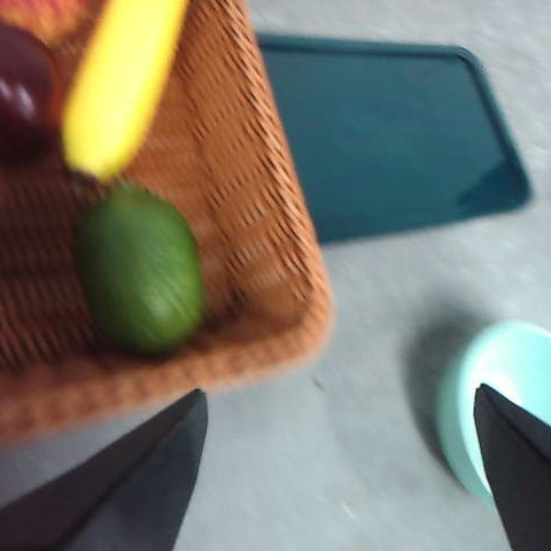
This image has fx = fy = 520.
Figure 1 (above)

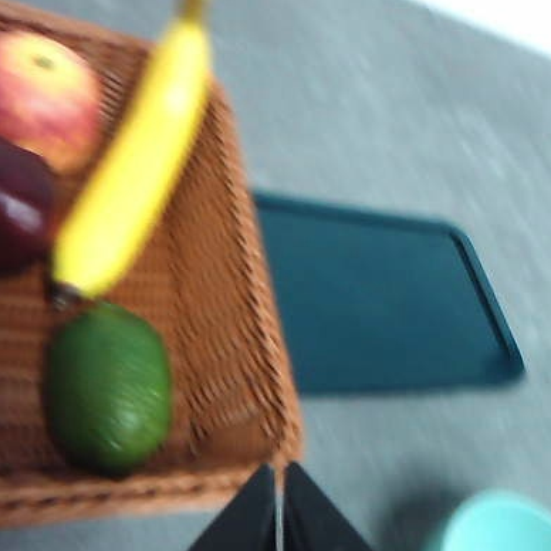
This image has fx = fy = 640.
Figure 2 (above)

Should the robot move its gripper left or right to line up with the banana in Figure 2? left
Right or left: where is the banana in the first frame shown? left
